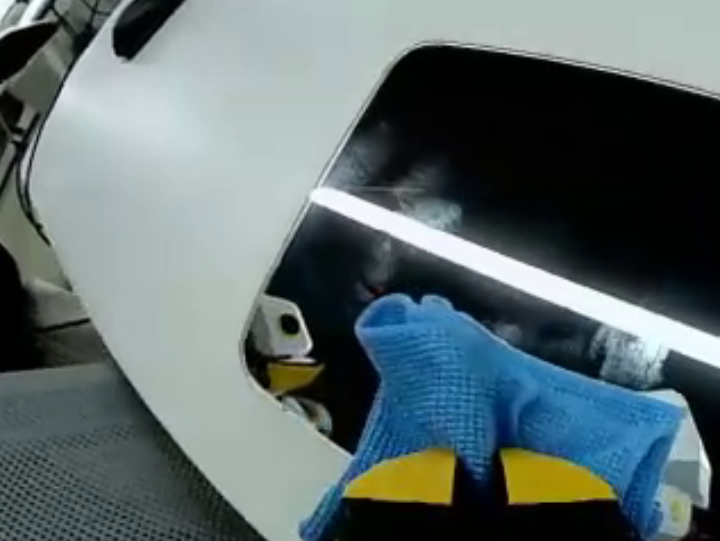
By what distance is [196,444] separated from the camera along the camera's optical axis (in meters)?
0.196

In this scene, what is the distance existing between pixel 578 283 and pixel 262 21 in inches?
10.59

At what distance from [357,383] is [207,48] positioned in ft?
0.916

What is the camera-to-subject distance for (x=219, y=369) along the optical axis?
0.659 feet

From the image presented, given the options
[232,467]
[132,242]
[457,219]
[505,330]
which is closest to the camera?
[505,330]

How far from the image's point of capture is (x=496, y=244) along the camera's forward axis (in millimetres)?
149

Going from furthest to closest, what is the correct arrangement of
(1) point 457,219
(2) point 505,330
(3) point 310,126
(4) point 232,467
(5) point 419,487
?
(3) point 310,126
(4) point 232,467
(1) point 457,219
(2) point 505,330
(5) point 419,487

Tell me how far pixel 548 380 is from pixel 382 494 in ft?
0.165

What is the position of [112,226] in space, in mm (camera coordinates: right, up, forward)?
(-173, 27, 299)

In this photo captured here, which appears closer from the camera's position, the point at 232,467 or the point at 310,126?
the point at 232,467

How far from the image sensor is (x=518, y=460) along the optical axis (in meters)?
0.096

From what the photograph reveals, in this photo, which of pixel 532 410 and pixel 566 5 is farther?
pixel 566 5

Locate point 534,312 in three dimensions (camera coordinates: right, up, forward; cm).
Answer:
(5.2, -1.3, 13.5)

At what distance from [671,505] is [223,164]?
0.810ft

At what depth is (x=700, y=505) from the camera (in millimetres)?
92

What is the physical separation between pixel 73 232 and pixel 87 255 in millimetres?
48

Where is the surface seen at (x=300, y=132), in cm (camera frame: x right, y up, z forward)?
(-3.0, 6.5, 22.2)

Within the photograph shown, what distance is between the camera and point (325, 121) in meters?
0.216

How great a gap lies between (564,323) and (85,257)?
0.319 metres

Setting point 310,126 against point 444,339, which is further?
point 310,126

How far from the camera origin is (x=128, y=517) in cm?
18.6

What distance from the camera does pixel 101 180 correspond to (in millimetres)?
337

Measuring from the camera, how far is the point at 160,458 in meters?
0.221
